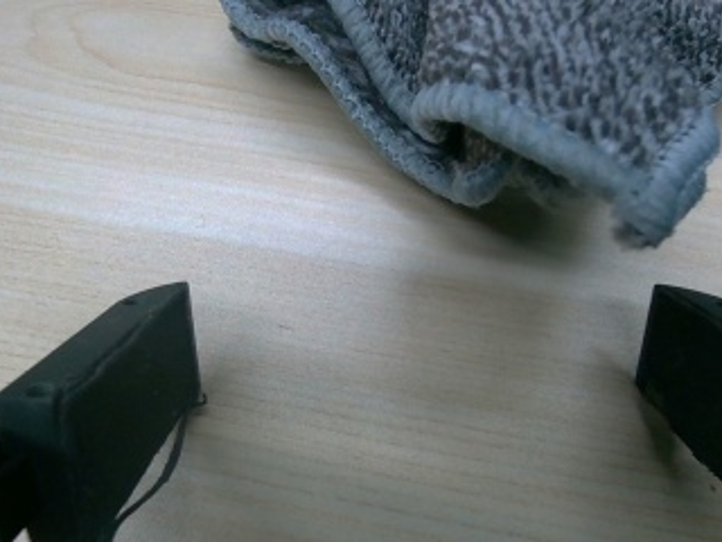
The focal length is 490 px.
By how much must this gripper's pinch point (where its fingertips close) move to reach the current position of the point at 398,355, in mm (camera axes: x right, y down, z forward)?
(-4, 9, -9)

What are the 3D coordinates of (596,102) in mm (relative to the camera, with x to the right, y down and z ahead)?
(30, -21, 62)

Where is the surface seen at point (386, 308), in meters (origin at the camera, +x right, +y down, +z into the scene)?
(0.006, 0.008, 0.108)

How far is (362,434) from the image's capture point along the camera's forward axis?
95mm

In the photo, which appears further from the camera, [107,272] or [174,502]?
[107,272]

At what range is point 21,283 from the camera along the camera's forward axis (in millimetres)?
112

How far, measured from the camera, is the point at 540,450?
93 mm

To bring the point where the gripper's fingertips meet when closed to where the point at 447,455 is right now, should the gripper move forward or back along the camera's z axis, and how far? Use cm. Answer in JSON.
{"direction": "back", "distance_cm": 1.9}

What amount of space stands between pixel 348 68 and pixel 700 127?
7.3 centimetres

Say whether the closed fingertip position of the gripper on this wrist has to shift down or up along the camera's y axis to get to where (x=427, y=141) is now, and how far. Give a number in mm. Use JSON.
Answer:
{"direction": "up", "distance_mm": 38}

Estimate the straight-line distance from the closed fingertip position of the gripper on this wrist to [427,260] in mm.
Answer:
12

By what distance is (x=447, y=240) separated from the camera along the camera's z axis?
0.379ft

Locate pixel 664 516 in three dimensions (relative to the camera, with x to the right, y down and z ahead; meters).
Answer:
(0.056, 0.045, 0.088)

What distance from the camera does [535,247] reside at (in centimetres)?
11.4

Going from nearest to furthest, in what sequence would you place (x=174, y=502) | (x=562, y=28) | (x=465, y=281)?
(x=562, y=28), (x=174, y=502), (x=465, y=281)

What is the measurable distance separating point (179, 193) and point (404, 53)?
0.064 m

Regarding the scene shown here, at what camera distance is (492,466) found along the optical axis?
9.2cm

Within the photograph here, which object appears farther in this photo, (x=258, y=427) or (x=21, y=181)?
(x=21, y=181)

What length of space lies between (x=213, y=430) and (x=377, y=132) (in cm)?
7.4

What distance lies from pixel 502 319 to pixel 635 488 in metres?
0.040

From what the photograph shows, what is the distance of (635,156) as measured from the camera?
0.058 m

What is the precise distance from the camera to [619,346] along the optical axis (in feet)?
0.338

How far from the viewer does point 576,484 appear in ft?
0.297

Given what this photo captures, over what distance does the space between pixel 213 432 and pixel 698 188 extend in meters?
0.093

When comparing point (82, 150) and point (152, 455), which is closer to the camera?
point (152, 455)

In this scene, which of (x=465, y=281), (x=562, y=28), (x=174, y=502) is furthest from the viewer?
(x=465, y=281)

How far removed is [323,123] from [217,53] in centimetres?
4.3
